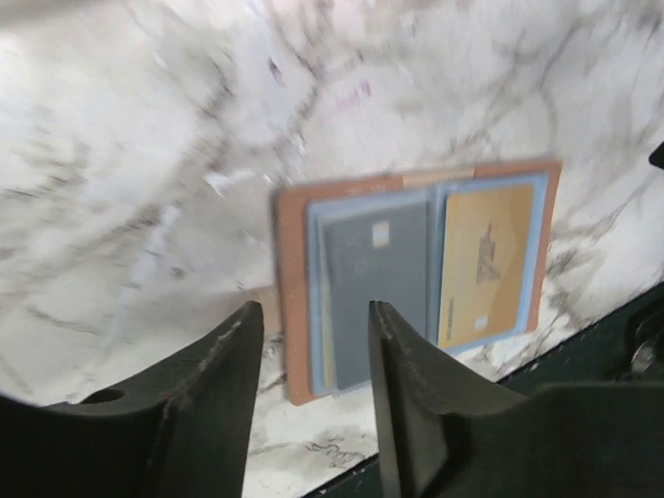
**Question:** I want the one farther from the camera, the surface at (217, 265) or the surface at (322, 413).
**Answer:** The surface at (322, 413).

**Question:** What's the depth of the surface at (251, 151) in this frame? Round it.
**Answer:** 7 inches.

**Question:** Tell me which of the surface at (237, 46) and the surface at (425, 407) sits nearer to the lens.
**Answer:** The surface at (425, 407).

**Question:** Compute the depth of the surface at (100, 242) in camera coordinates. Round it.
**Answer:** 6 inches.

